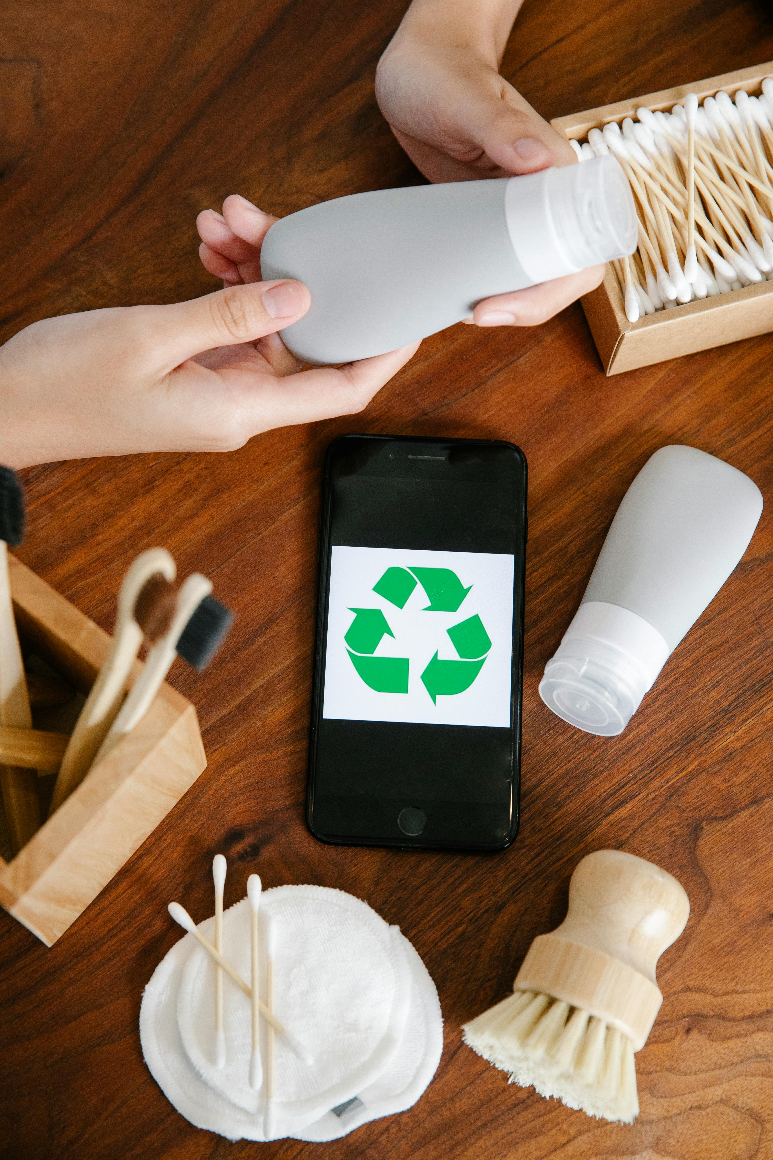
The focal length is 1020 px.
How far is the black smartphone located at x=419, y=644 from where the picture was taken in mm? About 363 millimetres.
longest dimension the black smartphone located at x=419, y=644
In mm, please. My estimate is 145 millimetres.
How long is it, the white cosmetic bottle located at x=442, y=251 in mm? Maybe 102 millimetres.
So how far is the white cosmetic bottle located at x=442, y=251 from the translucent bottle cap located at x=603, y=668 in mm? About 142 millimetres, straight-line.
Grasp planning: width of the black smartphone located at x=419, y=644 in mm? That'd be about 72 millimetres.
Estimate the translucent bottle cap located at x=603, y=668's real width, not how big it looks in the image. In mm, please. My estimate is 32 millimetres.
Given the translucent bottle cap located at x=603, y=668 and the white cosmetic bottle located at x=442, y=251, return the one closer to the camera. The white cosmetic bottle sits closer.
